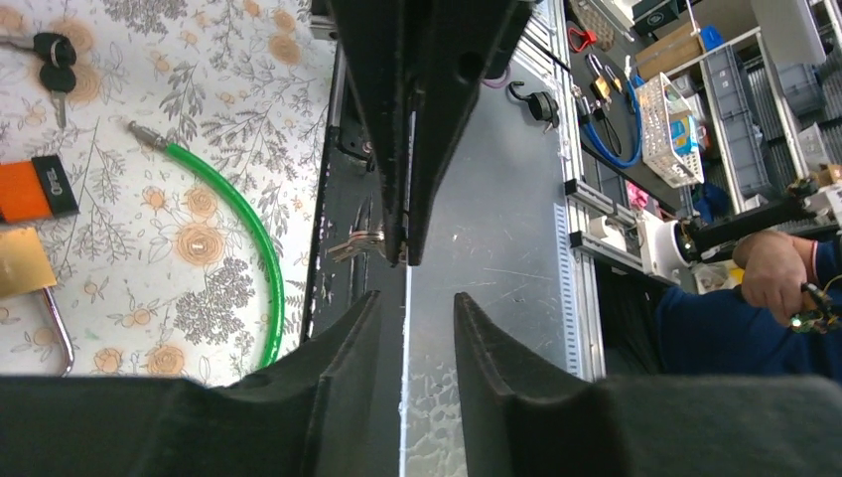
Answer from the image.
Input: If we only count the gripper's forward direction, how far is the orange-and-black block seen at (36,193) from the fingertips? Use millimeters.
Output: 143
Input: How far is the key seen at (57,77) from the end effector fingertips? Use millimeters.
Output: 389
Input: Quick one: lateral offset from the jaws to the orange-and-black block seen at (36,193)? Use millimeters. Positive means left.
Output: +280
